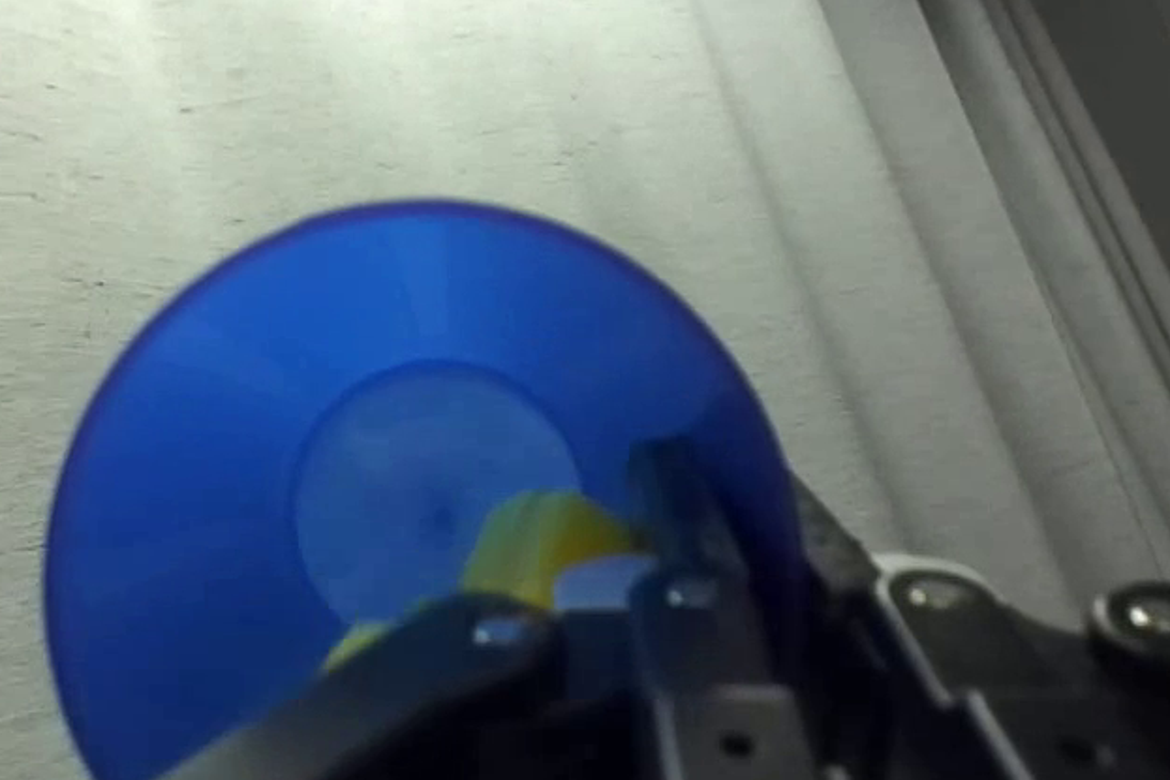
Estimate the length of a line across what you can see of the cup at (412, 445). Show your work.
True size ≈ 8.4 cm
Opposite edges: (43, 564), (723, 347)
Apparent size = √((723 - 43)² + (564 - 347)²) = 714 px
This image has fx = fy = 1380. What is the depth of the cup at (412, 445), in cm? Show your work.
Distance = focal length × true size / apparent size = 1380 × 8.4 / 714 = 16.2 cm
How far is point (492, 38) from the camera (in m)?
1.74
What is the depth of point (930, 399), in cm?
190.7
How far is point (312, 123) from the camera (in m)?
1.51
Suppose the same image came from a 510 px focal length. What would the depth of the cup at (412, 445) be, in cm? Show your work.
Distance = focal length × true size / apparent size = 510 × 8.4 / 714 = 6.0 cm
